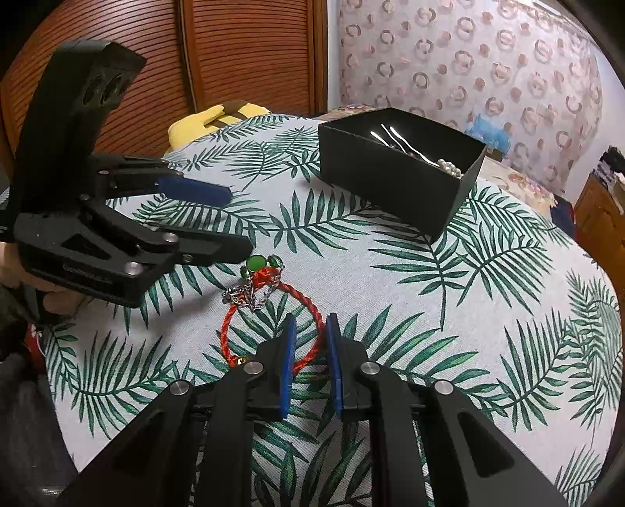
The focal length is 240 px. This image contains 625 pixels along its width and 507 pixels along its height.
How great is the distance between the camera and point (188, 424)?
0.168 feet

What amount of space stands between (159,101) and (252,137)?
0.65 meters

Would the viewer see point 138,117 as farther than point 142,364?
Yes

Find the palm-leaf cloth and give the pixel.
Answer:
(410, 320)

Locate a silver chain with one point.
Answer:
[242,296]

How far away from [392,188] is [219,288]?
0.14 meters

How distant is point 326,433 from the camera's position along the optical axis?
94mm

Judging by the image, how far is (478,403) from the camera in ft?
0.30

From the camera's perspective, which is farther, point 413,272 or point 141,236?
point 413,272

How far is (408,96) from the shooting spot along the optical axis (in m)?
1.54

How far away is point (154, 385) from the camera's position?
0.10 metres

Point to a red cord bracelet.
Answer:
(231, 316)

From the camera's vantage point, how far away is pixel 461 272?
0.490ft

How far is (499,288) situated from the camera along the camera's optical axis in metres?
0.14

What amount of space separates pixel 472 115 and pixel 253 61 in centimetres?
165.1

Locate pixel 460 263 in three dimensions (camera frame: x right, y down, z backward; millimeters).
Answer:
(111, 0, -154)

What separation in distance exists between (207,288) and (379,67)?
224.6 centimetres

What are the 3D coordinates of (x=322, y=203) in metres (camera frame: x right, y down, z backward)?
(0.009, -0.051, -0.202)

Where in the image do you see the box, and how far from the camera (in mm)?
(391,194), 176 mm

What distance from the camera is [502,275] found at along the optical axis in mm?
145
